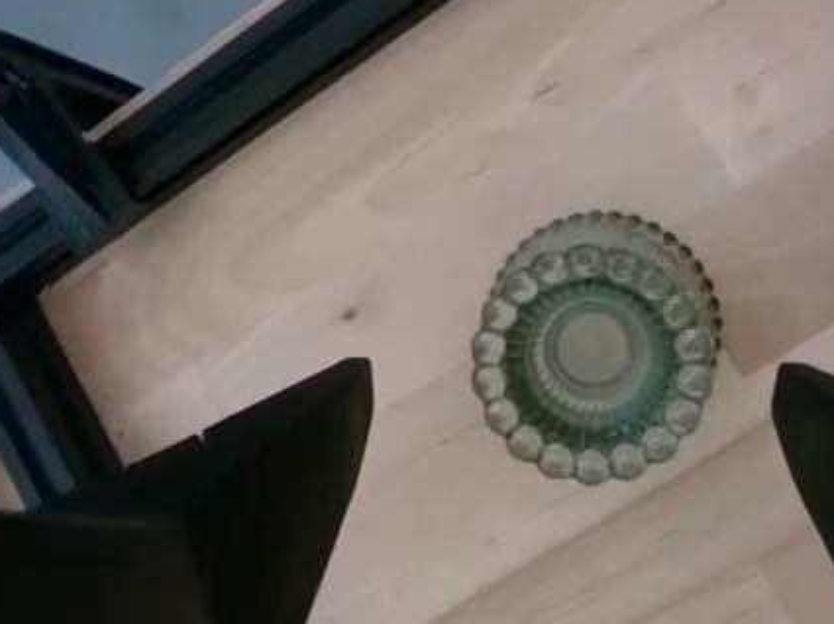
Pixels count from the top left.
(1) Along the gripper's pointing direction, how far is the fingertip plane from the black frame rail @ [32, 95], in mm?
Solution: 106 millimeters.
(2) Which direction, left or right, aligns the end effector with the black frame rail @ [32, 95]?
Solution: Left.
